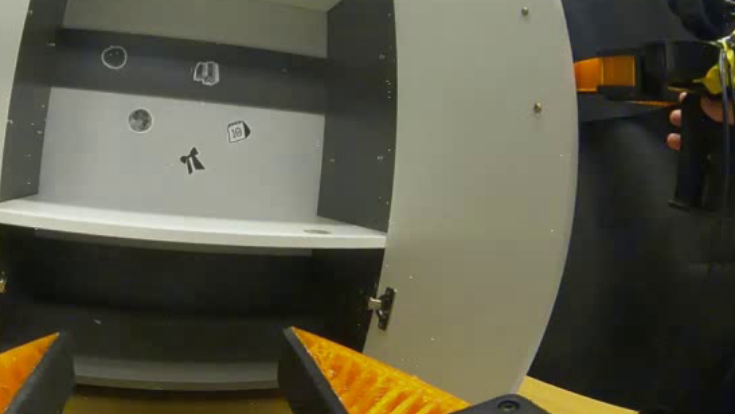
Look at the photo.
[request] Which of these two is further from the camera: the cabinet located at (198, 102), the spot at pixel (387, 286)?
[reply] cabinet located at (198, 102)
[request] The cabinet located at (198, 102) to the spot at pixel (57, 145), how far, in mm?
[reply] 249
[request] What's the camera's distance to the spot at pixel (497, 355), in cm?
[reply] 34.3
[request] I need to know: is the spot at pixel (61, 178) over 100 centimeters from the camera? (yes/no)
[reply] No
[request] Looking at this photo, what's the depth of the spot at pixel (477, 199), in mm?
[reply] 391
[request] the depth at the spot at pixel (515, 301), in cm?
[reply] 33.8
